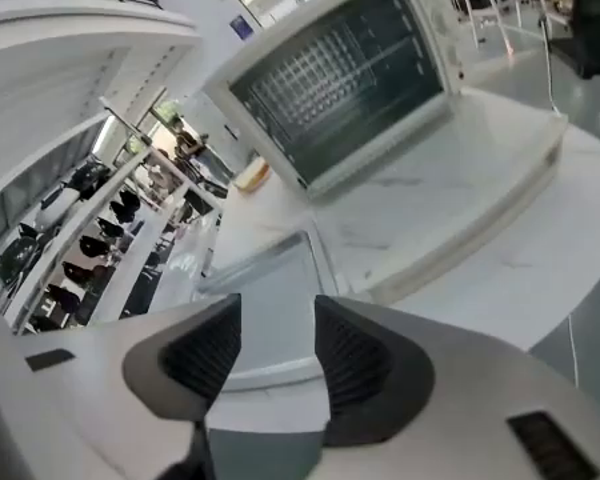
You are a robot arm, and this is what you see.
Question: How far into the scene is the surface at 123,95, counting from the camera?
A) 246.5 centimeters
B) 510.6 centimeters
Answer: A

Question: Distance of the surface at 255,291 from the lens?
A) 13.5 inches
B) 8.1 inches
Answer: A

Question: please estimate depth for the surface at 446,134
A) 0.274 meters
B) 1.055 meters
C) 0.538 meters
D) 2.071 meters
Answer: A

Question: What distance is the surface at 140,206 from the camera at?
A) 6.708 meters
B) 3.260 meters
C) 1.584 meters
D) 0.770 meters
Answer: C

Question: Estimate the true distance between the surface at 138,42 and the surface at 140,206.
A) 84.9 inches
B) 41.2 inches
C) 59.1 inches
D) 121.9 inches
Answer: A

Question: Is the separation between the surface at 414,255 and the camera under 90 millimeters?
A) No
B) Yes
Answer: A

